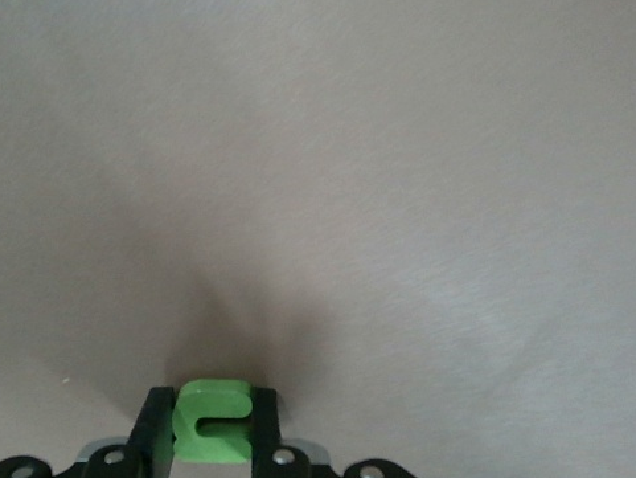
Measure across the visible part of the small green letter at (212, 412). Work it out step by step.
True span ≈ 2.5 cm
Endpoints: (212, 379), (212, 462)
Span in pixels = 462 - 379 = 83 px
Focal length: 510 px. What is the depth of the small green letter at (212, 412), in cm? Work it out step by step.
Depth = focal length * true span / span in pixels = 510 * 2.5 / 83 = 15.4 cm
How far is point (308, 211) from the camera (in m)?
0.150
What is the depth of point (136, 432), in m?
0.133
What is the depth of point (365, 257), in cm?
15.1
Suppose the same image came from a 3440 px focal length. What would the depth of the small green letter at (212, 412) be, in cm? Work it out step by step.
Depth = focal length * true span / span in pixels = 3440 * 2.5 / 83 = 103.6 cm
